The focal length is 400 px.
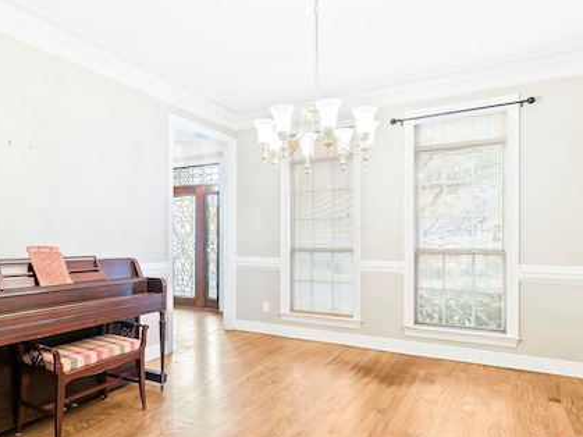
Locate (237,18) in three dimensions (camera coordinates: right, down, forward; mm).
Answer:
(-405, -1438, 2944)

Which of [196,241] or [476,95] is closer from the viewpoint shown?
[476,95]

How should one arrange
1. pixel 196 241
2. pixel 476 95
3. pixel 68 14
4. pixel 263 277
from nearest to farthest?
1. pixel 68 14
2. pixel 476 95
3. pixel 263 277
4. pixel 196 241

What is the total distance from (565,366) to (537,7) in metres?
2.92

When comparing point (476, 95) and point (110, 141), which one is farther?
point (476, 95)

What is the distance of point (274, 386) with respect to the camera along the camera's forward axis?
3.19m

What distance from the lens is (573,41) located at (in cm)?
349

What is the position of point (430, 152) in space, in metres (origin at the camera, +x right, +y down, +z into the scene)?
(1.41, -0.67, 4.27)

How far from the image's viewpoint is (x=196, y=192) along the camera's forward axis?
6.58 metres

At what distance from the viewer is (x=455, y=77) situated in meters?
4.06

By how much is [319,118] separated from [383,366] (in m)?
2.45

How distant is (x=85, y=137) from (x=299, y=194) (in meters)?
2.50

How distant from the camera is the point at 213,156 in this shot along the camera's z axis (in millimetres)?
6254

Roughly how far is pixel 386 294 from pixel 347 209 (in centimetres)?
103

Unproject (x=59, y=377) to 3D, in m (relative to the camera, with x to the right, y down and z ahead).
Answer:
(-1.31, 0.90, 2.11)

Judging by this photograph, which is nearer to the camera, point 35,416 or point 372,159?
point 35,416

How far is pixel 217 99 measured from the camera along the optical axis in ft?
15.0

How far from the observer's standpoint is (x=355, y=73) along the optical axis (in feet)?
13.1

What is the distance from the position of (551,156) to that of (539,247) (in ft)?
2.66

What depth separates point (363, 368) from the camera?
3720 mm

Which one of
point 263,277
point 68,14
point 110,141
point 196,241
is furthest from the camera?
point 196,241

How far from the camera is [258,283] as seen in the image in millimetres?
5071

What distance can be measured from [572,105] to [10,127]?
178 inches
